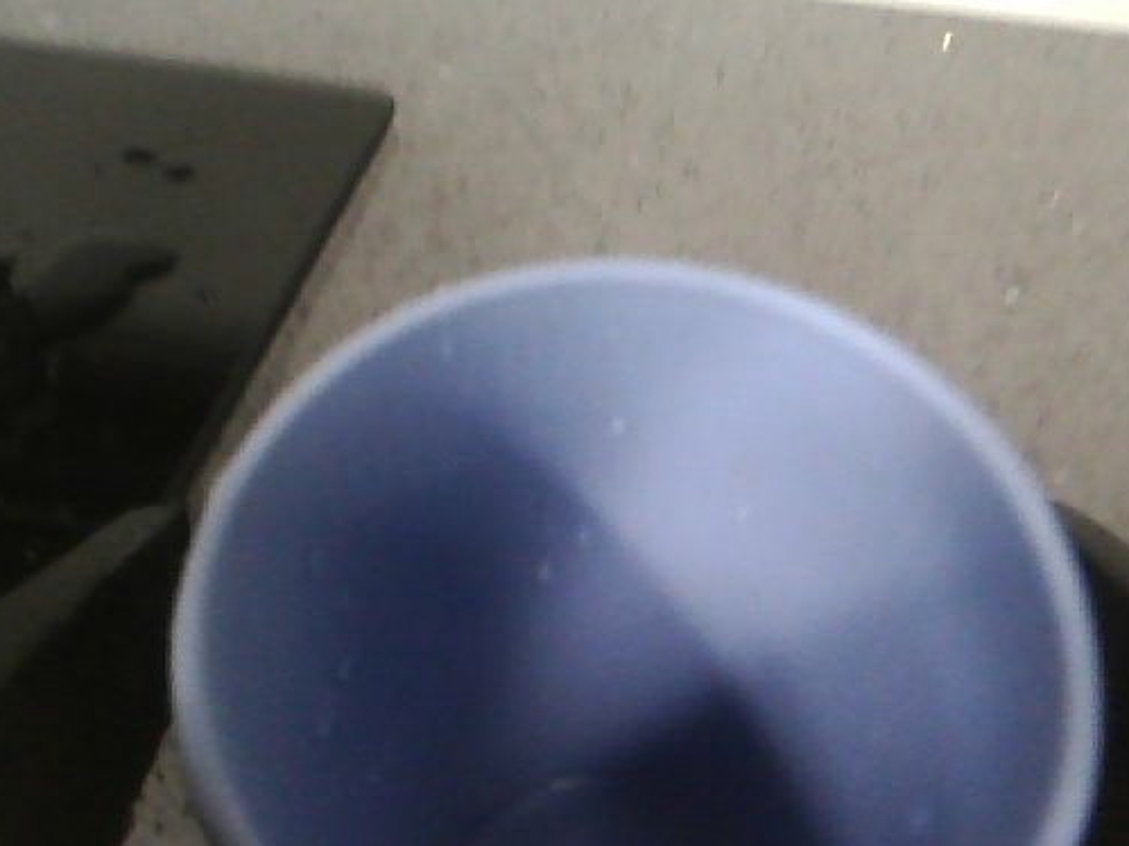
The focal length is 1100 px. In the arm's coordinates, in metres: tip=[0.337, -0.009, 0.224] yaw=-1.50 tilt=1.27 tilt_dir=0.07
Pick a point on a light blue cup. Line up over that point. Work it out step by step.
Light blue cup: at (639, 557)
Where the gripper would land: (617, 604)
Error right in the picture ≈ 0.002 m
Error up in the picture ≈ 0.003 m
Picture right, in the arm's axes = (cos(yaw), sin(yaw)) = (cos(-1.50), sin(-1.50)) = (0.071, -0.997)
Picture up, in the arm's axes = (-sin(yaw), cos(yaw)) = (0.997, 0.071)
Move = error right · picture right + error up · picture up = 0.002 · (0.071, -0.997) + 0.003 · (0.997, 0.071) = (0.003, -0.002) m
Goal = tip + move = (0.337, -0.009) + (0.003, -0.002) = (0.340, -0.011) m
Length of the move = √(0.003² + (-0.002)²) = 0.004 m
Lined up already (within 0.02 m)? 0.004 < 0.02, so yes
